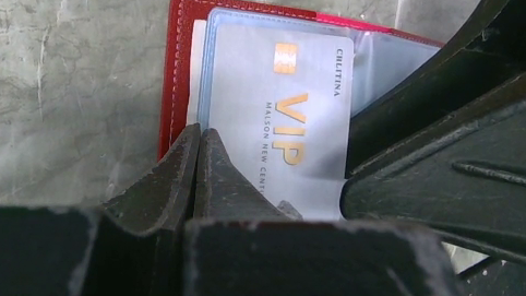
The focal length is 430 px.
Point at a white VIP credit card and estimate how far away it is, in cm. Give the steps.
Position in the image: (275, 97)
Opposite edges: (199, 107), (348, 123)
Span in pixels = sqrt((348 - 199)^2 + (123 - 107)^2) = 150 px
Actual span: about 5.8 cm
Distance from the camera = focal length * actual span / span in pixels = 430 * 5.8 / 150 = 16.6 cm
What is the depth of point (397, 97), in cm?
16.2
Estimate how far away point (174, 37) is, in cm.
15.1
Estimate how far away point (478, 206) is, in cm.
12.3
